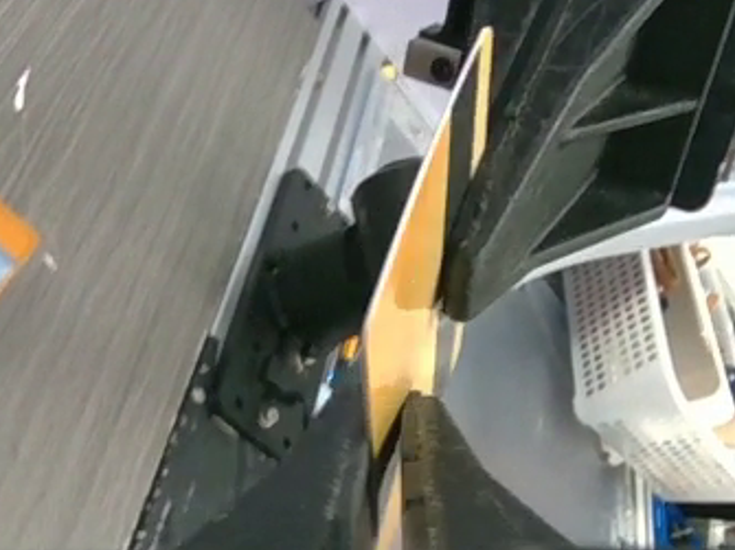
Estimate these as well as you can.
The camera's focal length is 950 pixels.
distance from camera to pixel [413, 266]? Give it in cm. 14.1
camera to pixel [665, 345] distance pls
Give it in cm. 85.8
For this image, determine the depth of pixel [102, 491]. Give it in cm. 43.0
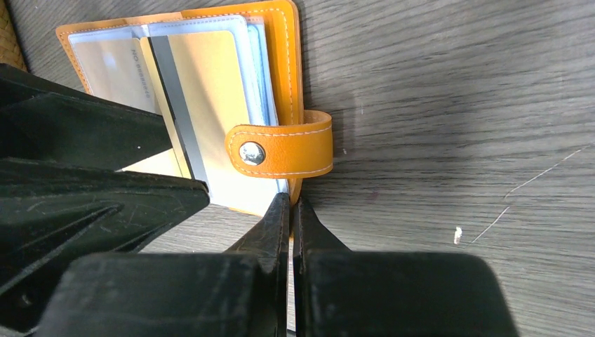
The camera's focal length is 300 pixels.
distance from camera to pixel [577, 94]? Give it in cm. 8.0
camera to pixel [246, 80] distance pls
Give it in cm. 11.9
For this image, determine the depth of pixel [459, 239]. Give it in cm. 11.6
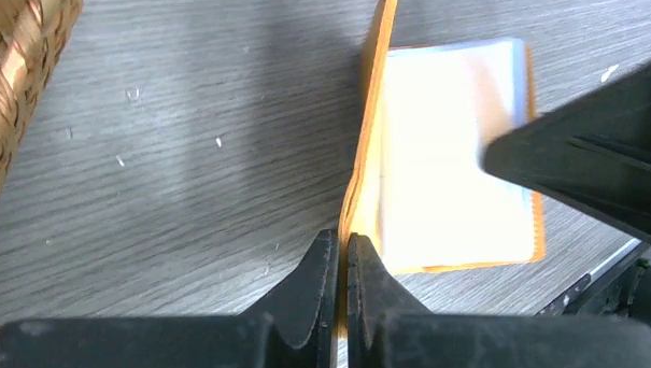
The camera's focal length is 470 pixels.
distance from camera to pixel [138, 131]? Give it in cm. 16.0
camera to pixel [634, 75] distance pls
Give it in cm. 14.2
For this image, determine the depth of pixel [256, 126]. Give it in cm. 18.5
